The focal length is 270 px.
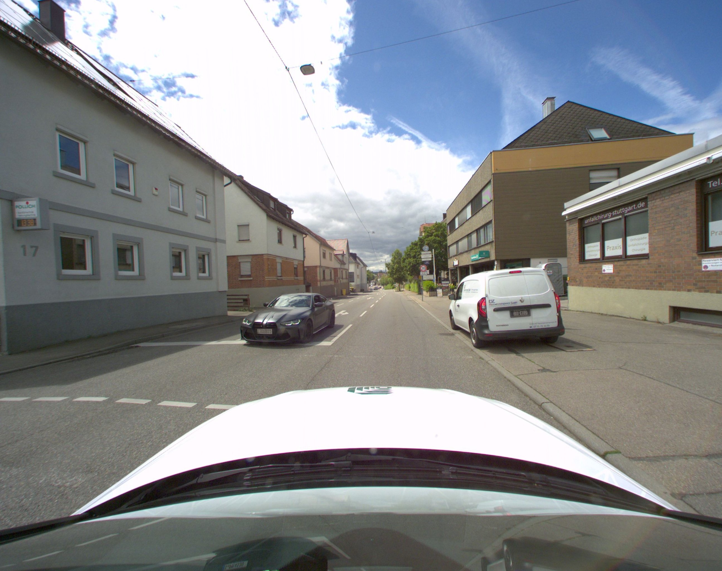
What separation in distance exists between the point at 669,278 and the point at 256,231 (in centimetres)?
2267

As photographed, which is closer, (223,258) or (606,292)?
(606,292)

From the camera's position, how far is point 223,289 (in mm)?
15903

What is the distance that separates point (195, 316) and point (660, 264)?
18.1 m

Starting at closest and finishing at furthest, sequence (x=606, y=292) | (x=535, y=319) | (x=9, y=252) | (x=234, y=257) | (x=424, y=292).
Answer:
(x=535, y=319) < (x=9, y=252) < (x=606, y=292) < (x=234, y=257) < (x=424, y=292)

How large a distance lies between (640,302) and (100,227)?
708 inches

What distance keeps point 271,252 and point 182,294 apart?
10.1 m

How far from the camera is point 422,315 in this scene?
13840 mm

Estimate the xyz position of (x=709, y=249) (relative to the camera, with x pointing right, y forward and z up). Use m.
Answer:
(8.40, 6.60, 0.84)

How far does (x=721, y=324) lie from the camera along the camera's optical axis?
6.40 m

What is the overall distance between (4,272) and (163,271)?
481 centimetres

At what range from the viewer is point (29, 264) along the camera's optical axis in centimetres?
752

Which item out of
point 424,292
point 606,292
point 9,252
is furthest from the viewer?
point 424,292

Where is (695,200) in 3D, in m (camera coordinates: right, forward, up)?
(8.24, 6.77, 2.05)

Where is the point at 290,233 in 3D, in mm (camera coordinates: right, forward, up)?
(-7481, 26753, 4926)

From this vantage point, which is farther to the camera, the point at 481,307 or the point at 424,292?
the point at 424,292

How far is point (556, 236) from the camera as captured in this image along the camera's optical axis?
19.5m

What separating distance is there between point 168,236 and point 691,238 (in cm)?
1804

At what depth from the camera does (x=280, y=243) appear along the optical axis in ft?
80.7

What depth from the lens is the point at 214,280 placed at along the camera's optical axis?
1524cm

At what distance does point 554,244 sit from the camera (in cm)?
1954

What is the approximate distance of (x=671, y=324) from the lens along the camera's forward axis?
730 cm
